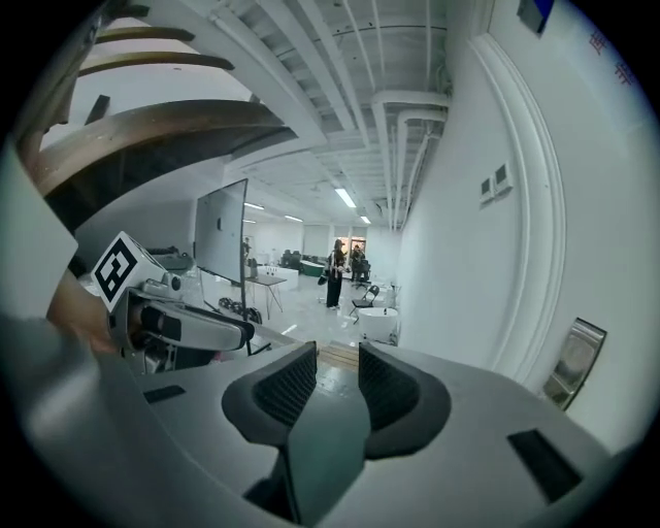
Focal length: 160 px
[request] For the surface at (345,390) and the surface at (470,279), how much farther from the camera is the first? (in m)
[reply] 0.71
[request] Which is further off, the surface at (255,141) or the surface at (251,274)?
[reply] surface at (251,274)
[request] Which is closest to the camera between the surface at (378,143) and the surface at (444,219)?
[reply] surface at (444,219)
